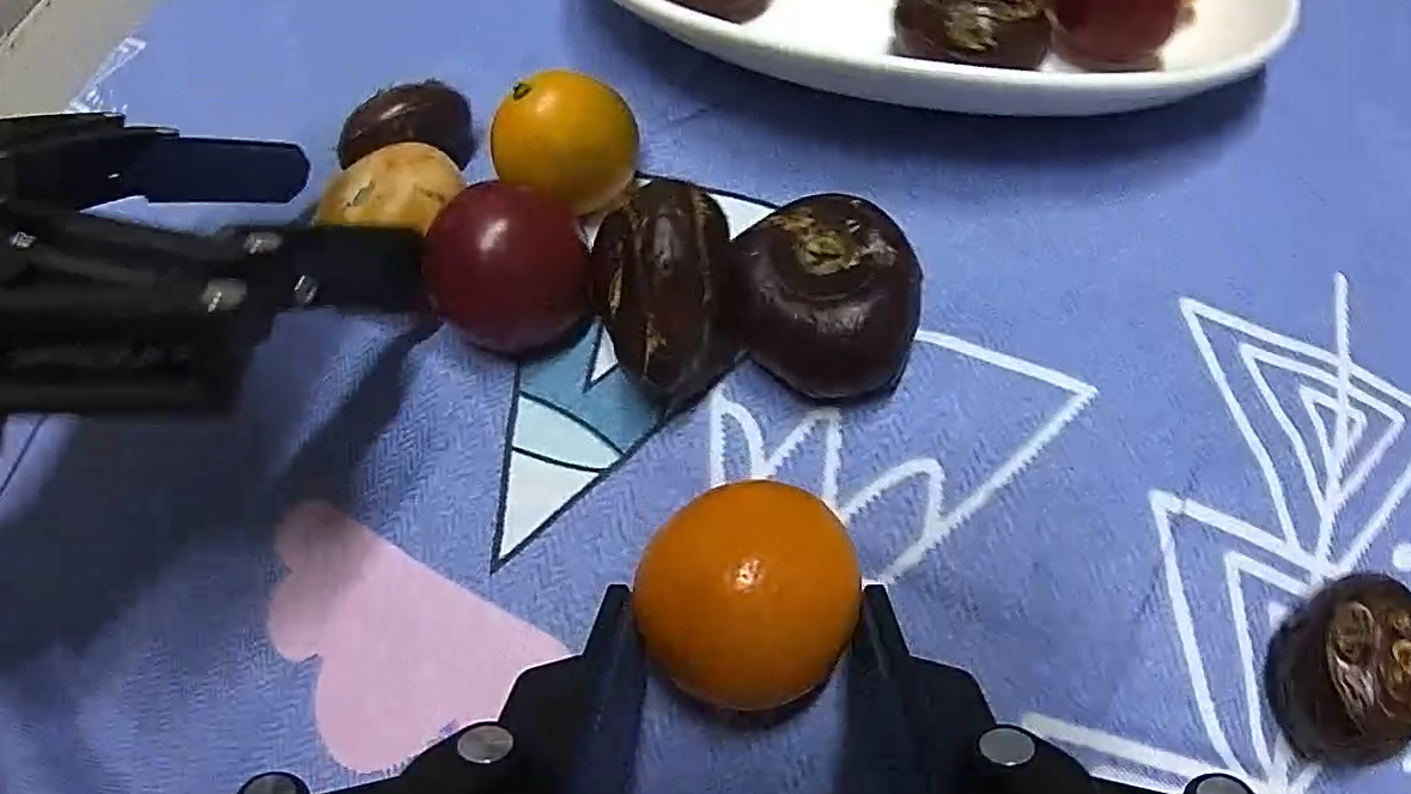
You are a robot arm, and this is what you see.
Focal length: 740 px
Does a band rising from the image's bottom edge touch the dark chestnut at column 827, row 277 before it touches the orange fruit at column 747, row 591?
No
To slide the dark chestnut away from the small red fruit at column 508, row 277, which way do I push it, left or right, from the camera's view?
Right
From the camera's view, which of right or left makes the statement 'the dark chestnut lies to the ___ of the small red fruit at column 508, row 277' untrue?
Left
